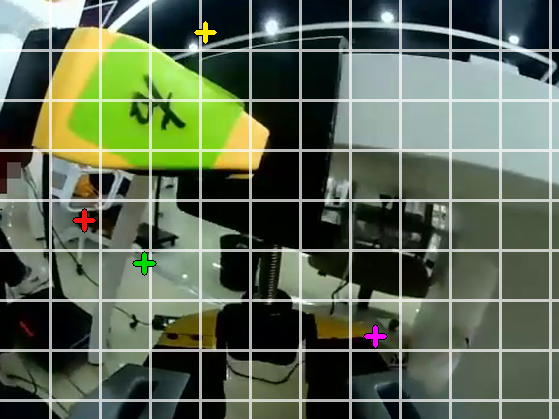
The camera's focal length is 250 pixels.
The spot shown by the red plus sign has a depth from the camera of 122.6 cm.
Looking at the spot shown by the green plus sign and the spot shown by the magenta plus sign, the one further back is the spot shown by the green plus sign.
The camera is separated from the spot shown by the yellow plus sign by 307.4 cm.
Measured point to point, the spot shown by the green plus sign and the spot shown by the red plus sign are 49.9 cm apart.
